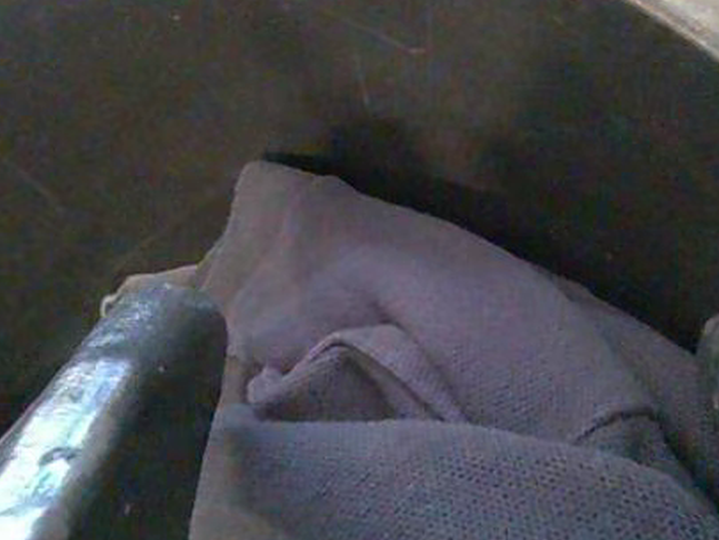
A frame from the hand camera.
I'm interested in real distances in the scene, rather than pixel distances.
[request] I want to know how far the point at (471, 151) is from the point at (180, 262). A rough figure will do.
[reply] 0.11 meters.
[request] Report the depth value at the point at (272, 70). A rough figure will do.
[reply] 0.16 meters.
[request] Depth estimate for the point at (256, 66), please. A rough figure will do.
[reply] 0.16 meters.
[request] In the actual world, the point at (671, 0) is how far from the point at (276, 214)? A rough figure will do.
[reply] 0.09 meters.
